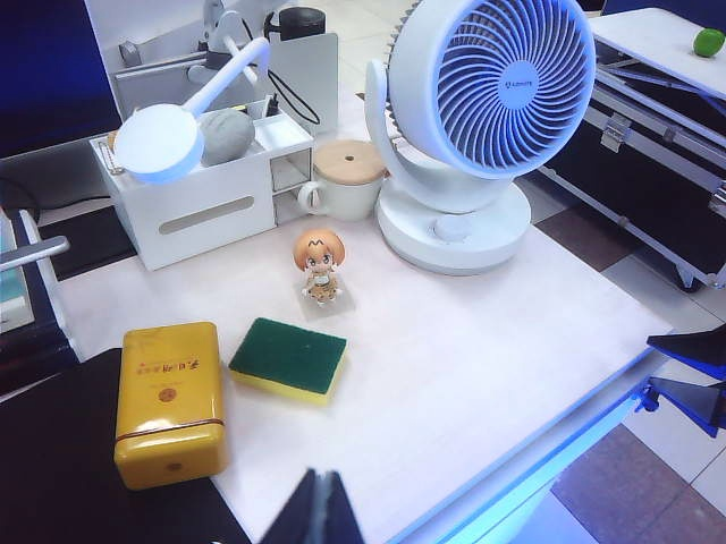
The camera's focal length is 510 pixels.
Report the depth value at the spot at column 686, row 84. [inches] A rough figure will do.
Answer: about 64 in
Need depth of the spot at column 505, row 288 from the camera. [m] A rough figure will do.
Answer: about 0.66 m
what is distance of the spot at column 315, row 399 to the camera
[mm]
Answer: about 521 mm
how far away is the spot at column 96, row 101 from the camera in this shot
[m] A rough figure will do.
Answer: about 0.51 m
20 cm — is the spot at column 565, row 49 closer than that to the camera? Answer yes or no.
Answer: no
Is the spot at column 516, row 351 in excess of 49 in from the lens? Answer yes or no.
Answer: no
